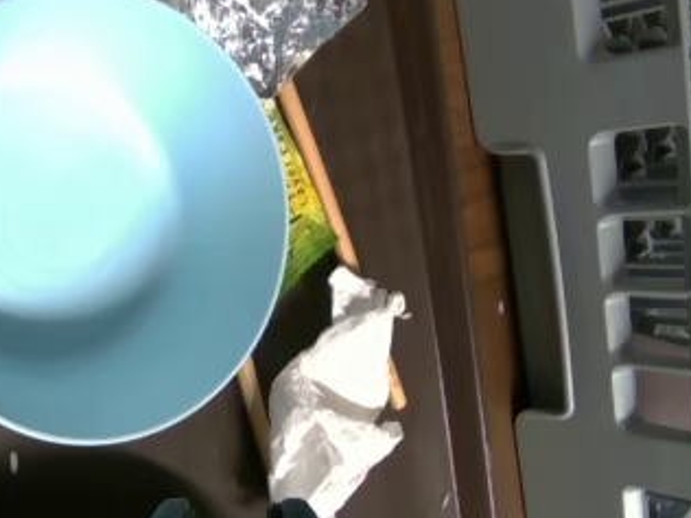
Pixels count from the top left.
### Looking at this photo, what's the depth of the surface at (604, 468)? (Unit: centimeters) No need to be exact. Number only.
40

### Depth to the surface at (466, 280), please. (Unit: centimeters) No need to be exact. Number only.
36

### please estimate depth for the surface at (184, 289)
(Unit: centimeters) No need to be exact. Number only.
23

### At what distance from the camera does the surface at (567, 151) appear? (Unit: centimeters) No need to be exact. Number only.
36

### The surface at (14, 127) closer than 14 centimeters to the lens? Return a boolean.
False

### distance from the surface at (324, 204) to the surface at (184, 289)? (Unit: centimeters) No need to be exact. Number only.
8

